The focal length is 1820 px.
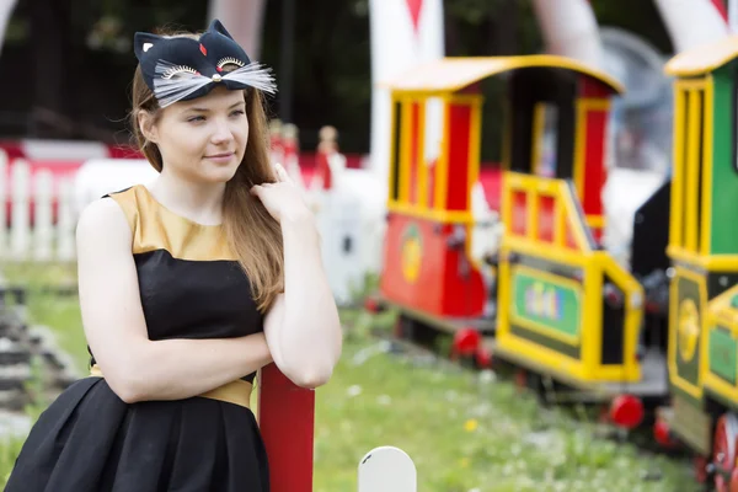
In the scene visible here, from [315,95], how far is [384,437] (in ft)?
85.6

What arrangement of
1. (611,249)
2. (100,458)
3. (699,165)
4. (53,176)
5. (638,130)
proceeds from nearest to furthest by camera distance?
(100,458) < (699,165) < (611,249) < (53,176) < (638,130)

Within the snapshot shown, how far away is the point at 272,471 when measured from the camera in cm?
355

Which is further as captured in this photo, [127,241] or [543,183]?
[543,183]

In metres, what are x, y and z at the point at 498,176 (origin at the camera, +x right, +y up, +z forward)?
(1.56, 0.83, 21.78)

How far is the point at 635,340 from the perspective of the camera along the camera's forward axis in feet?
29.1

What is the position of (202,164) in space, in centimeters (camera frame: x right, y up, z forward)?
(-31, 15, 340)

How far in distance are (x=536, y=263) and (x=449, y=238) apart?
1.48 meters

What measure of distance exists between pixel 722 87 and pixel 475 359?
4683mm

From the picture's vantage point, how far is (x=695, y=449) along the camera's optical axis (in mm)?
7333

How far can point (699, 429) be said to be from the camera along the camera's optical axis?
732 cm

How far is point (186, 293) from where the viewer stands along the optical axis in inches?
132

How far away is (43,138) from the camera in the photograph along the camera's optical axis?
30295 mm

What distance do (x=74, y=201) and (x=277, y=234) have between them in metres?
12.3

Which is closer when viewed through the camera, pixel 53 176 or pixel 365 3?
pixel 53 176

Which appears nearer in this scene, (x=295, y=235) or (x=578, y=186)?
(x=295, y=235)

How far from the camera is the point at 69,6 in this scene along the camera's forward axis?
32.9 m

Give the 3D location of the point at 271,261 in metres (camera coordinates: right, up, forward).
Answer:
(-0.19, -0.03, 3.48)

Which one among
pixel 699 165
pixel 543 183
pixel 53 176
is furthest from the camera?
pixel 53 176

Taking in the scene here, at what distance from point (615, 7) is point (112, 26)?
9063mm

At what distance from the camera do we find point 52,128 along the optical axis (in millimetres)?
30295

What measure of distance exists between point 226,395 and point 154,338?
19cm

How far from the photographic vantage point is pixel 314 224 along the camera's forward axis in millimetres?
3486
